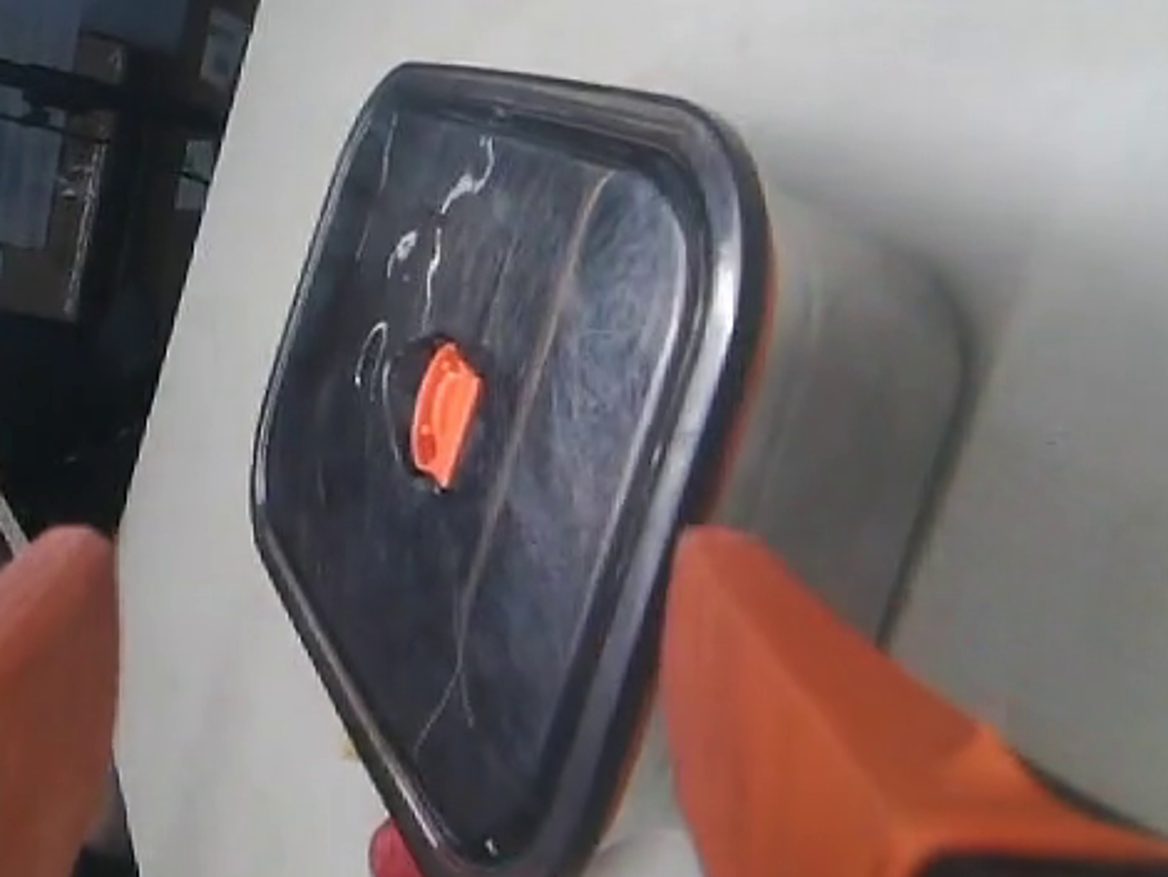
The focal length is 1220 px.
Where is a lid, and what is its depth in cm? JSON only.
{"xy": [572, 321], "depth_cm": 22.8}
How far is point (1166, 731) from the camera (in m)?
0.187
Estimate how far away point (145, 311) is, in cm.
106.1
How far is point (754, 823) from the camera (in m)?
0.097
